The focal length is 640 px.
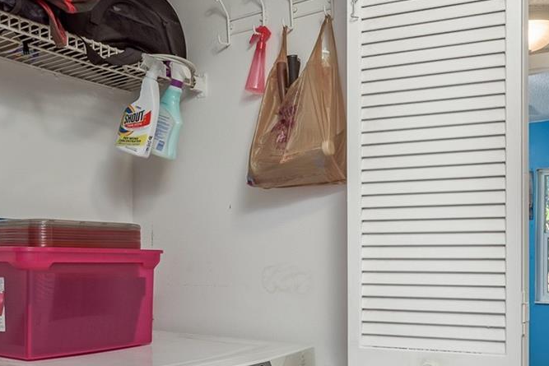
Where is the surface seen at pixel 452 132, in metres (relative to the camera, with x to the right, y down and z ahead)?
(0.40, -0.11, 1.45)

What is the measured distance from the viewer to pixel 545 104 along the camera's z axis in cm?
512

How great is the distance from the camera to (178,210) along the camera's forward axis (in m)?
2.09

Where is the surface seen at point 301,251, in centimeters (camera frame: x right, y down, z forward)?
(8, 20, 183)

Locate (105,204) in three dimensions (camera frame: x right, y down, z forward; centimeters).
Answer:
(-54, 8, 211)

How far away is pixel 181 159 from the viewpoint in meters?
2.09

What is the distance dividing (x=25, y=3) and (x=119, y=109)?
643 mm

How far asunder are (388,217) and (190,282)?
2.57 feet

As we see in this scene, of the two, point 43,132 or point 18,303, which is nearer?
point 18,303

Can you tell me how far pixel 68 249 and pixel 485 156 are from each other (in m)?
0.96

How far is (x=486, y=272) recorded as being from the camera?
138cm

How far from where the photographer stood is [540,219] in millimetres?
5835

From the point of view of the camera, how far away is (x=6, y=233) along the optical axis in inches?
63.2

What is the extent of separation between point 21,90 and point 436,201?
3.98 feet

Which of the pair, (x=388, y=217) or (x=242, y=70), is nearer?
(x=388, y=217)

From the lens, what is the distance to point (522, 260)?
4.48ft

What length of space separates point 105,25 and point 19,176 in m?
0.49

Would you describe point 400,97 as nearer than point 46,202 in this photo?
Yes

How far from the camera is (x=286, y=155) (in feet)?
5.69

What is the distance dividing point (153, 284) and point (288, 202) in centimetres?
48

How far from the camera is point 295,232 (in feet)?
6.06
